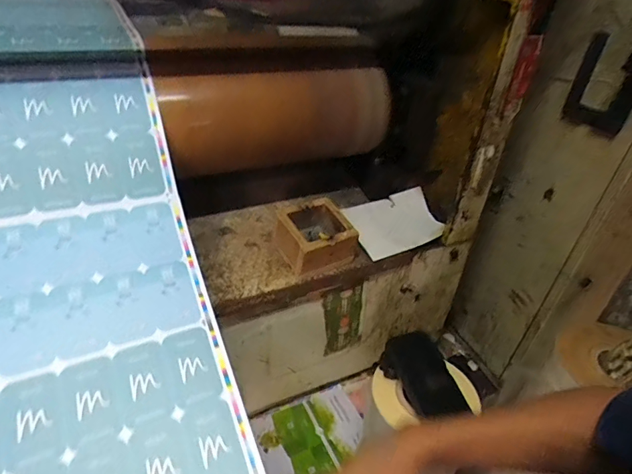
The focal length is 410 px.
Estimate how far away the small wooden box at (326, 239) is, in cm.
79.9
